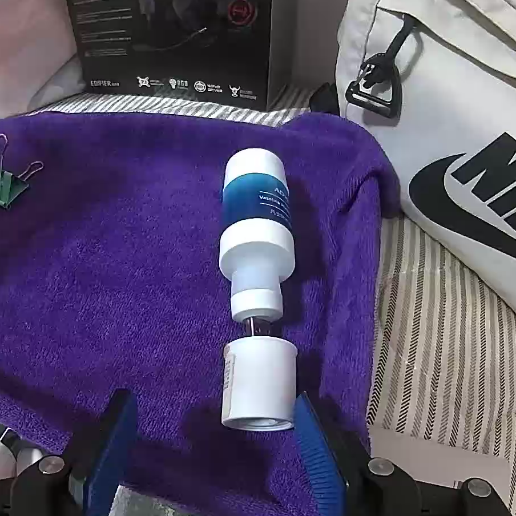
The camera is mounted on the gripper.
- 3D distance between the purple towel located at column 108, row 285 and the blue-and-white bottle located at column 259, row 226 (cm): 8.6
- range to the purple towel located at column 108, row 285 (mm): 181
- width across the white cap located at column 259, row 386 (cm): 2.7
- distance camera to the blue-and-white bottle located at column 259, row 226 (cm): 15.2
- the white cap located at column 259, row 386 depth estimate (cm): 12.3
